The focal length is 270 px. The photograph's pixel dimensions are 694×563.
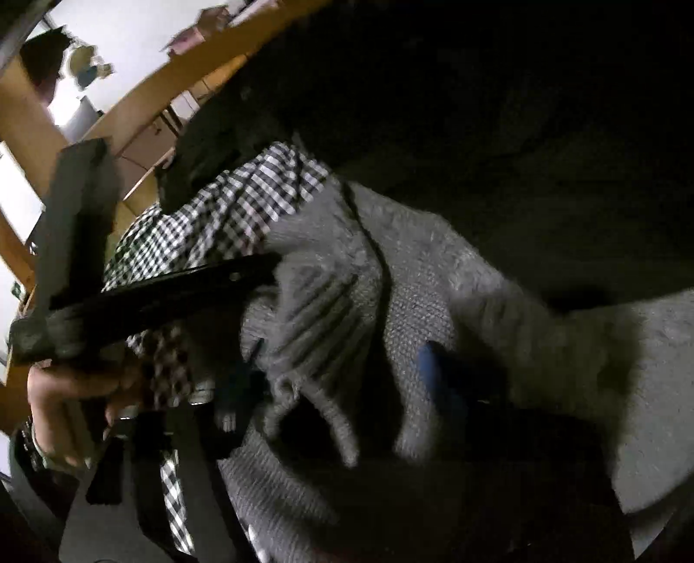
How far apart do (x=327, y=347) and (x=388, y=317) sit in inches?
1.23

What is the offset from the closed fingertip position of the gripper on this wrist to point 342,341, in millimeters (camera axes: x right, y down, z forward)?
(-3, -9, -19)

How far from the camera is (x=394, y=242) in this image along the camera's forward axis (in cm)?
12.9

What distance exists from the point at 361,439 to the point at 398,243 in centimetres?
9.2

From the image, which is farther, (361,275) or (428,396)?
(361,275)

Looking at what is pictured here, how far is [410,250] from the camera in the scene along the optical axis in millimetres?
125

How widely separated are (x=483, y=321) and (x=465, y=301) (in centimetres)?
1.2

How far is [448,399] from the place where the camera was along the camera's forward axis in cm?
8.2

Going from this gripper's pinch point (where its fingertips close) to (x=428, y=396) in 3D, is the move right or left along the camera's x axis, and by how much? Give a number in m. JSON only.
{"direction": "right", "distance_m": 0.031}

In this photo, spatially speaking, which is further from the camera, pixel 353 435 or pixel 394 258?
pixel 394 258

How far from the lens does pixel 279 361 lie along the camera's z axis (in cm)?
10.2

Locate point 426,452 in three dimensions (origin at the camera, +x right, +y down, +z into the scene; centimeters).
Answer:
(3.0, 6.5, 7.9)

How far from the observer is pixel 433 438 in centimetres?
8.1

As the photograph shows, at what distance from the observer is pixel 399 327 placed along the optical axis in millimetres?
114

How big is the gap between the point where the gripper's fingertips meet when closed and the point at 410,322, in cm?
3.6

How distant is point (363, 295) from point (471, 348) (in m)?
0.055

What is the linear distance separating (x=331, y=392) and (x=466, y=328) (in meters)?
0.060

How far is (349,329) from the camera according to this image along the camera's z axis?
114 mm

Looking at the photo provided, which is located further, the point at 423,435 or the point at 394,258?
the point at 394,258

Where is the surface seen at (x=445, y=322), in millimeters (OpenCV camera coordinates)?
(42, 19, 104)

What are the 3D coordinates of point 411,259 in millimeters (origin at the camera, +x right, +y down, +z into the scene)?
(32, -9, 124)

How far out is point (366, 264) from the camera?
0.128 meters

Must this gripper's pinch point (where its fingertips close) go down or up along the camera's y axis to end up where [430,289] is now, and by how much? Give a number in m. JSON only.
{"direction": "up", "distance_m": 0.031}

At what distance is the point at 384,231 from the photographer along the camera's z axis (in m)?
0.131
